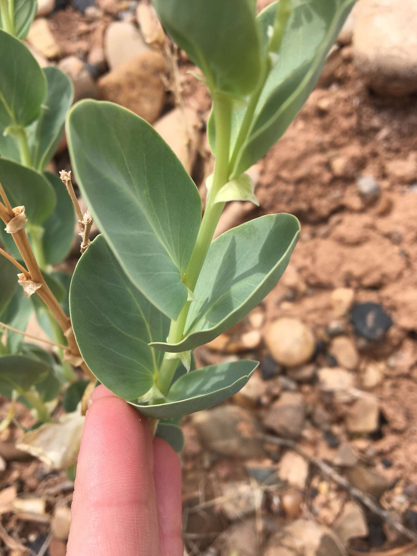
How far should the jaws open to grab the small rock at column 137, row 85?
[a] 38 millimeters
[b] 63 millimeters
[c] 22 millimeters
a

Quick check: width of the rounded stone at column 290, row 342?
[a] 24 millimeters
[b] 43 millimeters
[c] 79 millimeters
a

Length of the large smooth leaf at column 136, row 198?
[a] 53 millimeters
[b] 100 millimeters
a

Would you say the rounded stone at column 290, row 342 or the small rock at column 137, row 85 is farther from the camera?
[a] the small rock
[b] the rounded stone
a

